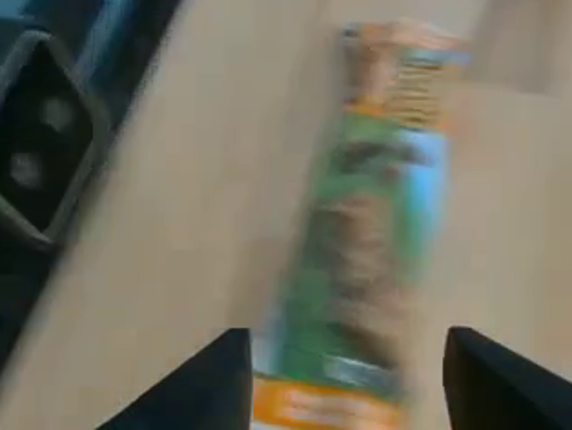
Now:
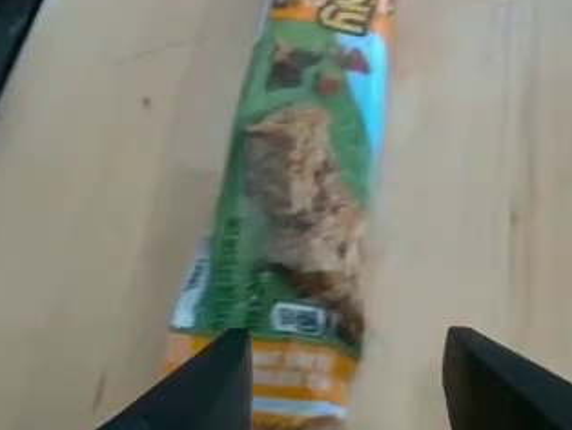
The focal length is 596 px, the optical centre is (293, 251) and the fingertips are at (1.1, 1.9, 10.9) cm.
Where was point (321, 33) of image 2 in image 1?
[385, 128]
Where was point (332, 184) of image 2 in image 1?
[387, 260]
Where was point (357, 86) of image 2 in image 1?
[415, 176]
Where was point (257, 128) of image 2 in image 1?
[325, 207]
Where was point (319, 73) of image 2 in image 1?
[382, 163]
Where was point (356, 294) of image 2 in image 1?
[400, 352]
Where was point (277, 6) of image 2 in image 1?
[348, 101]
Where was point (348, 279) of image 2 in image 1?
[396, 341]
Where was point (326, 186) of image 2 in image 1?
[382, 261]
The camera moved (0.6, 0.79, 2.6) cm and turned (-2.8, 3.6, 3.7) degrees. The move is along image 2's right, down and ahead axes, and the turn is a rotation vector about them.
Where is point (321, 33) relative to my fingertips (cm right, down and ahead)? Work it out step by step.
In image 1: (385, 128)
Lens distortion: small
With the camera's turn undone = (385, 128) rotated by (2.8, -3.6, -3.7) degrees = (339, 94)
Shift in y = 94 - 33 = 61 px
Pixels from centre = 94 - 251 = -157 px
Depth = (focal length * move down - pixels from centre * move ahead) / shift = (596 * 0.79 - (-157) * 2.6) / 61 = (470.84 - (-408.2)) / 61 = 879.04 / 61 = 14.4 cm
Right of the camera = (x - centre x) * depth / focal length = (321 - 293) * 14.4 / 596 = 0.7 cm
Down from the camera = (y - centre y) * depth / focal length = (33 - 251) * 14.4 / 596 = -5.3 cm
Offset = (right, down, depth) - fingertips = (0.7, -5.3, 14.4) - (1.1, 1.9, 10.9) = (-0.4, -7.2, 3.5) cm
Would closing now pinch that exact spot? no
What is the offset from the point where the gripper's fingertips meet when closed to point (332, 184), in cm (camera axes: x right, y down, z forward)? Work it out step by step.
In image 1: (387, 260)
Lens distortion: small
With the camera's turn undone = (387, 260) rotated by (2.8, -3.6, -3.7) degrees = (348, 226)
Shift in y = 226 - 184 = 42 px
Pixels from centre = 226 - 251 = -25 px
Depth = (focal length * move down - pixels from centre * move ahead) / shift = (596 * 0.79 - (-25) * 2.6) / 42 = (470.84 - (-65)) / 42 = 535.84 / 42 = 12.8 cm
Right of the camera = (x - centre x) * depth / focal length = (332 - 293) * 12.8 / 596 = 0.8 cm
Down from the camera = (y - centre y) * depth / focal length = (184 - 251) * 12.8 / 596 = -1.4 cm
Offset = (right, down, depth) - fingertips = (0.8, -1.4, 12.8) - (1.1, 1.9, 10.9) = (-0.3, -3.3, 1.9) cm
Would closing now pinch that exact spot? no
